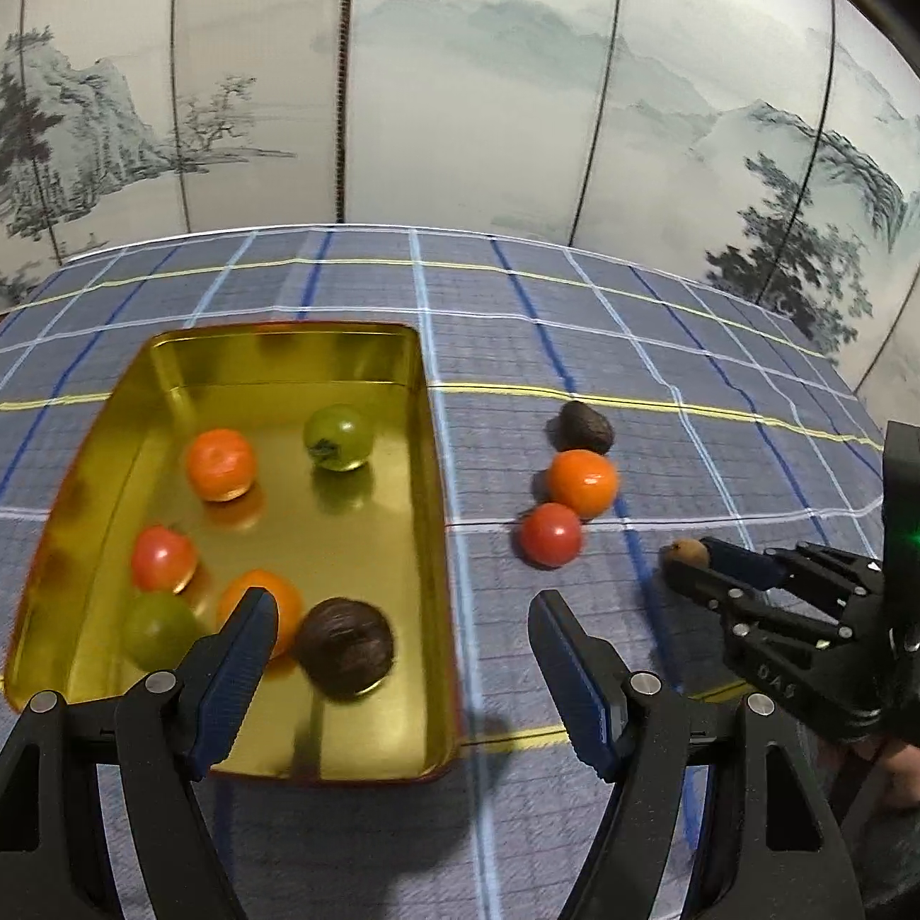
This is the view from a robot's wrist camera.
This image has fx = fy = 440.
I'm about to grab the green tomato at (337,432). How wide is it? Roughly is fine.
4 centimetres or so.
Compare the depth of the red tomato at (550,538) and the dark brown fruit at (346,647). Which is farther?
The farther one is the red tomato.
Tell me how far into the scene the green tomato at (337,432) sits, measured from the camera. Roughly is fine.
Maybe 22 centimetres.
